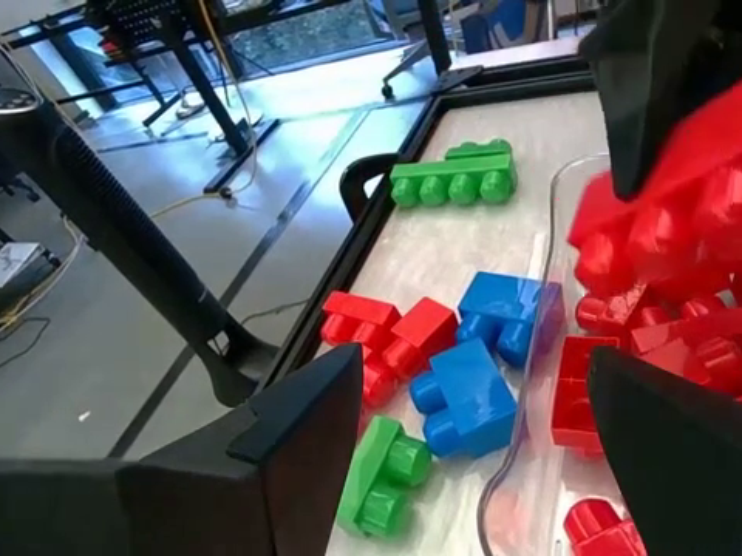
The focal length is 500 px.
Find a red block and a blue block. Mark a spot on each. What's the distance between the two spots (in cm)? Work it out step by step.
Red block: at (602, 533), depth ~ 23.2 cm
Blue block: at (461, 393), depth ~ 30.8 cm
Gap in the image plane ~ 7.7 cm
Depth gap = 30.8 - 23.2 = 7.6 cm
Distance = sqrt(gap in the image plane**2 + depth gap**2) = sqrt(7.7**2 + 7.6**2) = 10.8 cm
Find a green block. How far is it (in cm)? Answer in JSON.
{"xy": [464, 179], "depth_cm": 48.0}
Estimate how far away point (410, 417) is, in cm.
34.2
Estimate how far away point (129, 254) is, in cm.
125.6
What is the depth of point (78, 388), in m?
1.972
